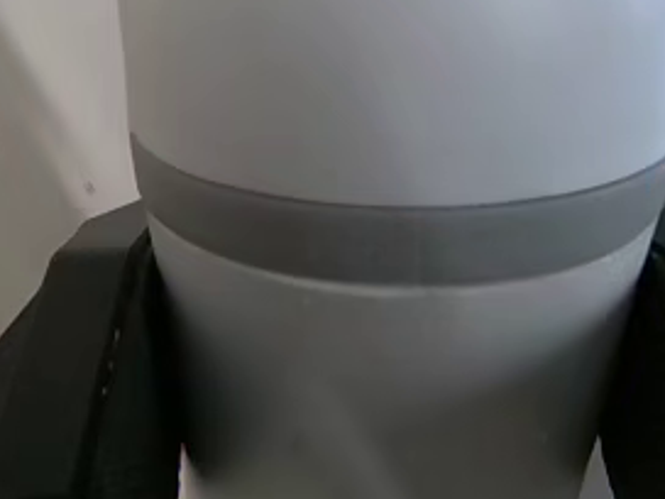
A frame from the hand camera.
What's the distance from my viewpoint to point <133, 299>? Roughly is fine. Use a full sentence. The z-distance from the camera to point <133, 299> is 7 centimetres.
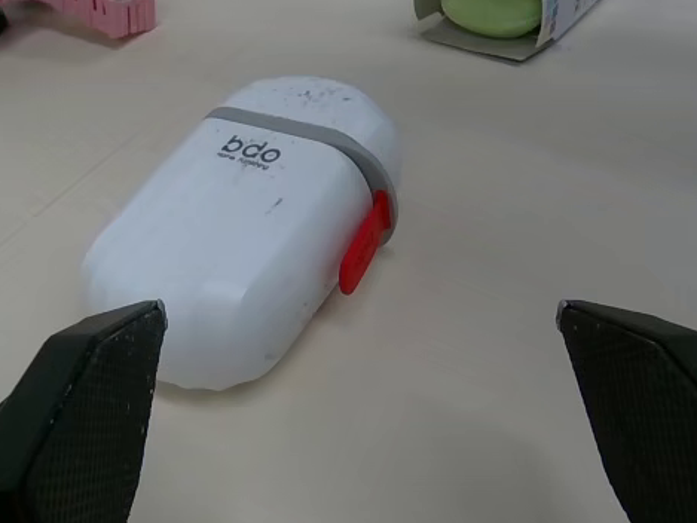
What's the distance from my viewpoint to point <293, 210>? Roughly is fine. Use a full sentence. The z-distance from the camera to point <293, 210> is 15 centimetres.
